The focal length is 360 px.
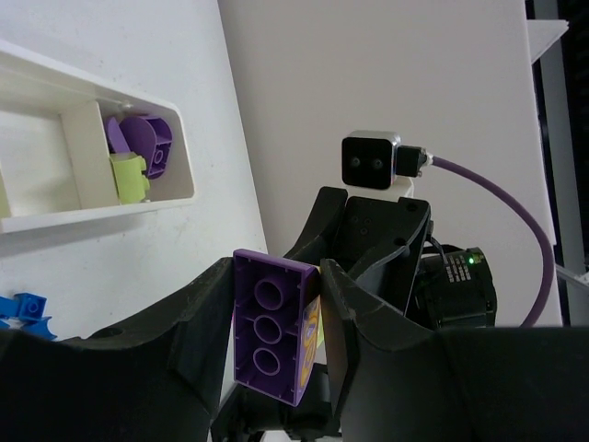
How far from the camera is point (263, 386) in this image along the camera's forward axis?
0.512ft

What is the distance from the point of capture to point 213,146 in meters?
0.56

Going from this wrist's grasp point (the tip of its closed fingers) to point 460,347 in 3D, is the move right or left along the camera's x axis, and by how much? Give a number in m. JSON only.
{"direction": "right", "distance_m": 0.021}

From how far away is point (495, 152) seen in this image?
2.192 ft

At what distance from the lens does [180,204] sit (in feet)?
1.07

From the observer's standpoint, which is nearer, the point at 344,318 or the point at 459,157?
the point at 344,318

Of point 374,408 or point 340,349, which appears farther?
point 340,349

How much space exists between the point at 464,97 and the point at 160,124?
1.863 feet

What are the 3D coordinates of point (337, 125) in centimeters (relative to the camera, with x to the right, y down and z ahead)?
(8.2, -20.2, 72.4)

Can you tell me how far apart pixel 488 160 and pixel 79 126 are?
2.175 feet

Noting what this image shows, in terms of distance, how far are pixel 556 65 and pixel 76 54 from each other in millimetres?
4183

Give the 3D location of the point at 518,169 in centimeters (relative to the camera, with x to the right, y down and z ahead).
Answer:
(41.4, -10.5, 66.4)

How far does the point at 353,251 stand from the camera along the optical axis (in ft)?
0.83

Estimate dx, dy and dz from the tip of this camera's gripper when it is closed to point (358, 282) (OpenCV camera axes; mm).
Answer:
(38, 13, 39)

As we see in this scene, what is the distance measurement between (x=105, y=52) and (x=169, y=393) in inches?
15.26

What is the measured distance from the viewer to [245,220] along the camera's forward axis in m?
0.65

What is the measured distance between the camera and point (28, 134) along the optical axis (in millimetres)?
253

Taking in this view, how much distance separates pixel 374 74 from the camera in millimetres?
694

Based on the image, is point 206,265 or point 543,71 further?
point 543,71

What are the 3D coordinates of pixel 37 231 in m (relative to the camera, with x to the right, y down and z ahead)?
(-0.184, 0.004, 0.253)

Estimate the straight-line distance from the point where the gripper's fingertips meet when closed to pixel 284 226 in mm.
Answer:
630

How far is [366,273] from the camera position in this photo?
0.20 meters

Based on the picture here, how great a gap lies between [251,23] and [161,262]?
0.57 m

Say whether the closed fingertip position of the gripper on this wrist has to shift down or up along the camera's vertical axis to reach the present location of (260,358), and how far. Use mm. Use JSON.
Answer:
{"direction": "down", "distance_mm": 41}

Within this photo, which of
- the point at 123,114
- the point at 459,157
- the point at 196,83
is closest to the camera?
the point at 123,114

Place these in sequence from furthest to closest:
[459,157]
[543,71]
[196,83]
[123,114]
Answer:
[543,71], [459,157], [196,83], [123,114]

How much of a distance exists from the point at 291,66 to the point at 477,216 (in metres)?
0.47
